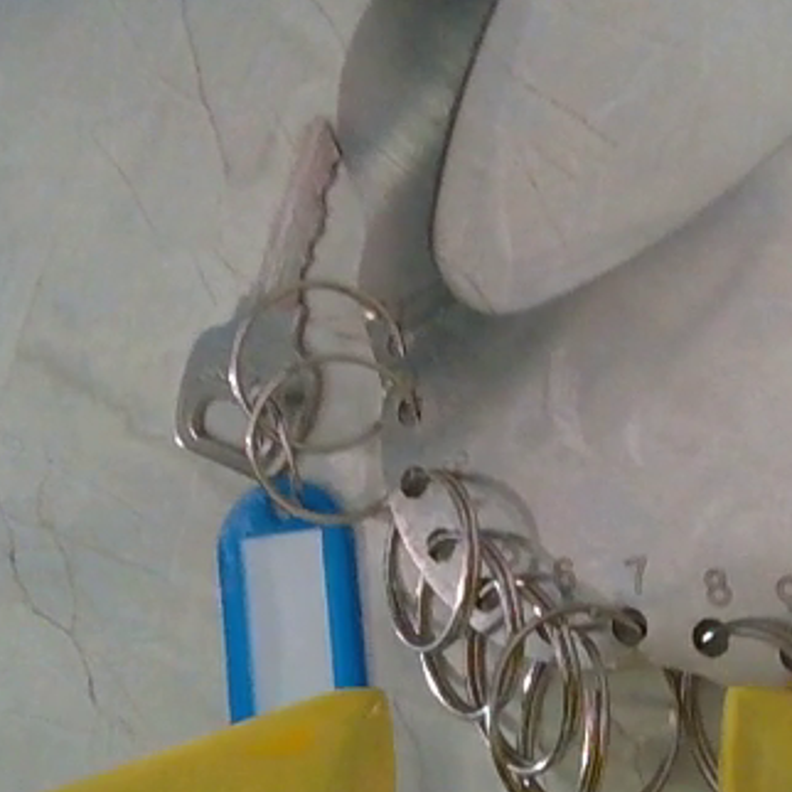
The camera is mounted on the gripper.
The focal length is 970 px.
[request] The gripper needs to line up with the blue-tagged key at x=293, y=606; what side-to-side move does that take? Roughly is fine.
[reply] 4 centimeters to the left
